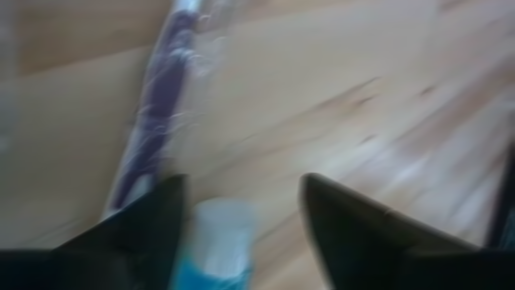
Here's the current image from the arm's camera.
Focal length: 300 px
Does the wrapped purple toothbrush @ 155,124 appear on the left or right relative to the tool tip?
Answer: left
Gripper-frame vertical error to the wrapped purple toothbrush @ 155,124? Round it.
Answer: up 1 in
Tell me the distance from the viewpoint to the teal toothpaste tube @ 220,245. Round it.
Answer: 4 in
